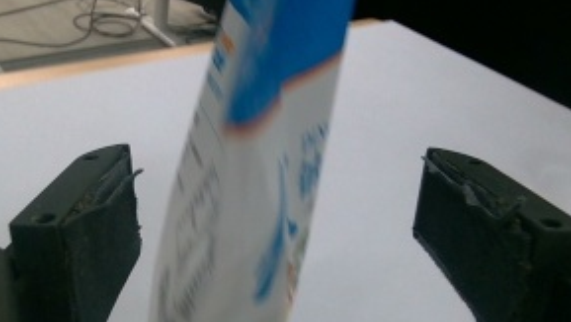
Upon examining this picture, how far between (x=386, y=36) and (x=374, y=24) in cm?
3.9

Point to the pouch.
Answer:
[255,194]

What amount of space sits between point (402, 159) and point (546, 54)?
44.31 inches

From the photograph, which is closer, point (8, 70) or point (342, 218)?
point (342, 218)

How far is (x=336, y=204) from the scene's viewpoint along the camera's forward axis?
29.3cm

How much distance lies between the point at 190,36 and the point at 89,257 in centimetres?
204.8

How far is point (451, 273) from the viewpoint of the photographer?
0.096 m

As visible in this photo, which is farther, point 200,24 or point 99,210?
point 200,24

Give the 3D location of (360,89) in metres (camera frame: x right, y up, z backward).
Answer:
(0.074, 0.071, -0.447)

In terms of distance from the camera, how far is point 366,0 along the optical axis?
1582mm

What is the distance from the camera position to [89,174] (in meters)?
0.083

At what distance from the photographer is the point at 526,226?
7.8cm

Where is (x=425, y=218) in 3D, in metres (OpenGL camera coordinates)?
(0.033, -0.014, -0.105)

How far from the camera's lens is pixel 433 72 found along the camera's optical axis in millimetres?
537

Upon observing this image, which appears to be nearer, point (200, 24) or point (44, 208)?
point (44, 208)

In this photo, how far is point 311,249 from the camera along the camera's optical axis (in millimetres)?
254

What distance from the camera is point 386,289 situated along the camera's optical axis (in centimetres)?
24.6
